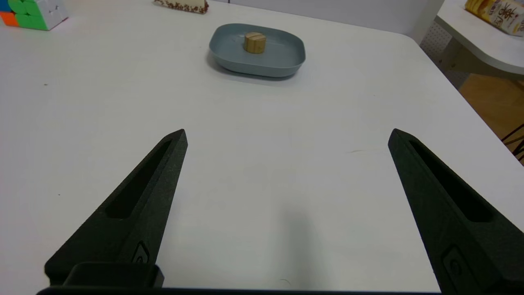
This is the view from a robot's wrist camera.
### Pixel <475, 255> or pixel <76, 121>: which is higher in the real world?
pixel <475, 255>

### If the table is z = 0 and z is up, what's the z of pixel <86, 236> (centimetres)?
11.4 centimeters

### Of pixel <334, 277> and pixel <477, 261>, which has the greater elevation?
pixel <477, 261>

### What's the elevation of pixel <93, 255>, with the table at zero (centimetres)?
11.6 centimeters

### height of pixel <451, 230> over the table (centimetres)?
12.1 centimeters

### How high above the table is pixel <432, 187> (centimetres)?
12.2 centimeters

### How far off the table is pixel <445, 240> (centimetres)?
11.6 centimeters

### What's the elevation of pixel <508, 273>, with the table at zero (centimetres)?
12.6 centimeters

